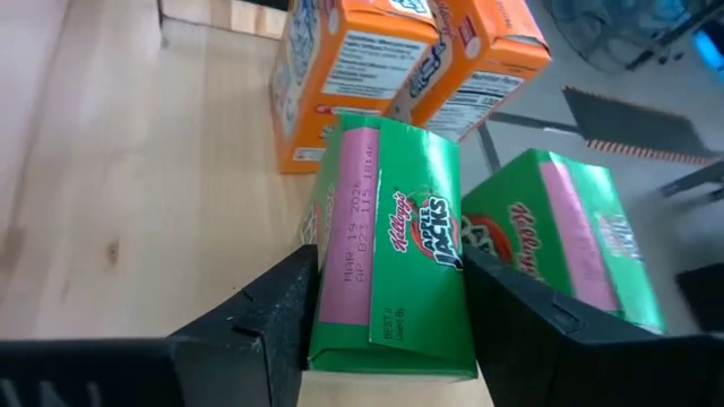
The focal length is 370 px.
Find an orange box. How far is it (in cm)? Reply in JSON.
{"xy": [355, 43], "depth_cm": 14.4}
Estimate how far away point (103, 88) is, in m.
0.364
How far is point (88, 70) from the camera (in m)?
0.366
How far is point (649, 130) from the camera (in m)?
2.503
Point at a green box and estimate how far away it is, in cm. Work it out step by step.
Position in the image: (380, 222)
Edge pixels: (375, 118), (393, 373)
Span in the image = √((393 − 375)² + (373 − 118)²) = 256 px
Physical span ≈ 6.9 cm
Distance = focal length × physical span / span in the image = 370 × 6.9 / 256 = 10.0 cm
